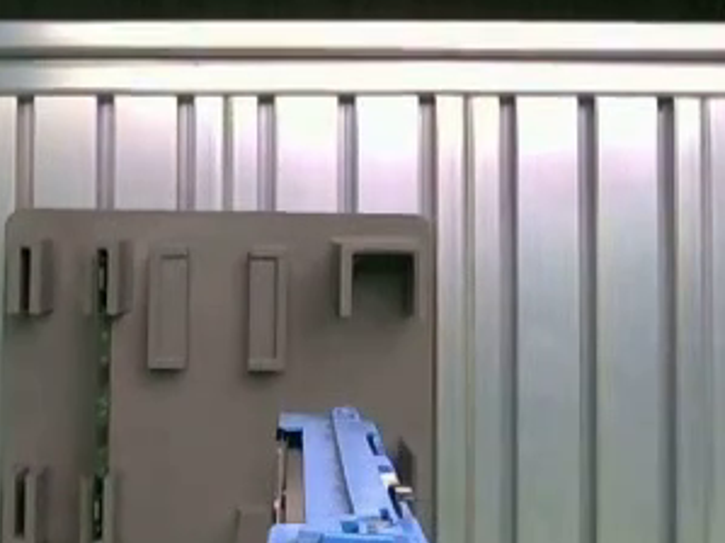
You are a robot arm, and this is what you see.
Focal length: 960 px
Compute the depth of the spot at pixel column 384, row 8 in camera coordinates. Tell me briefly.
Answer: Maybe 51.2 inches.
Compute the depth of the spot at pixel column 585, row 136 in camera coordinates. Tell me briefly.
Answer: Maybe 19.2 inches.
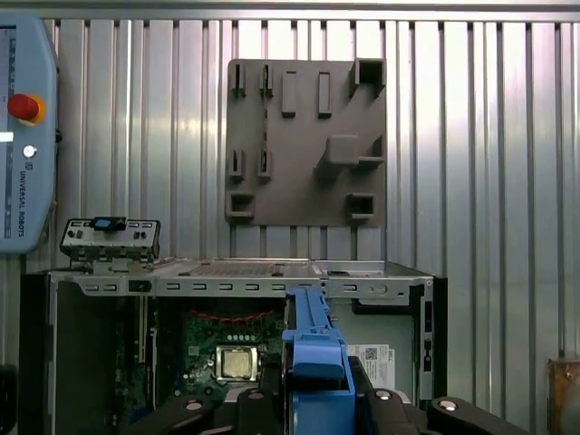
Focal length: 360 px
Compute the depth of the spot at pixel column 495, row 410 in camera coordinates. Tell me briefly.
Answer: Maybe 18.6 inches.
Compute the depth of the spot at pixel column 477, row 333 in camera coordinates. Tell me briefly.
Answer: Maybe 18.7 inches.
